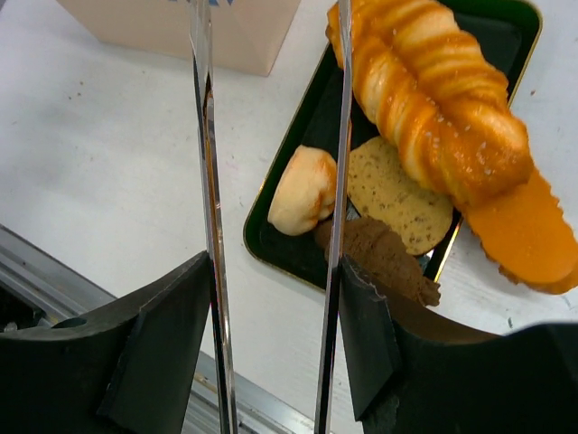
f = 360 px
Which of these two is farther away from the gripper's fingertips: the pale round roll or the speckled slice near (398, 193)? the speckled slice
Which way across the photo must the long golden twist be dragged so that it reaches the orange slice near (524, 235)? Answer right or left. right
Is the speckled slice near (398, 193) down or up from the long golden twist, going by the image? down
